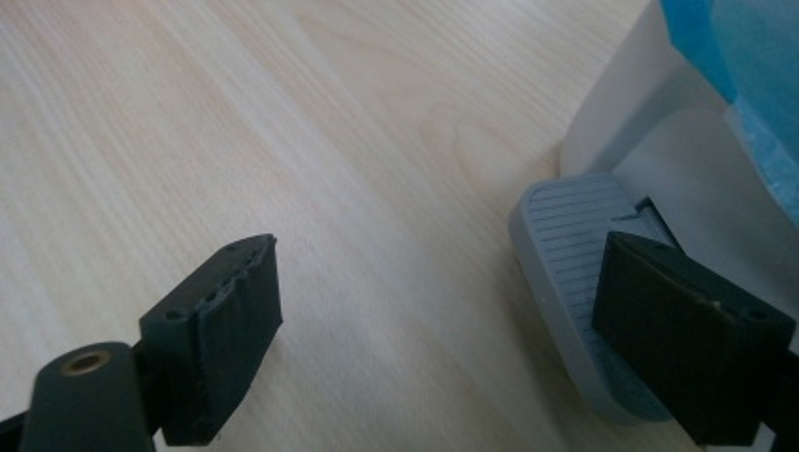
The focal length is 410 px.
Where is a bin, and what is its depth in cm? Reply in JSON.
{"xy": [696, 142], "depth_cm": 10.1}
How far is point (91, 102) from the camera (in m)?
0.142
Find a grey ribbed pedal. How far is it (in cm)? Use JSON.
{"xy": [566, 274], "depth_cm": 9.5}
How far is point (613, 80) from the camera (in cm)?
12.8
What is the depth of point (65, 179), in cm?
12.6
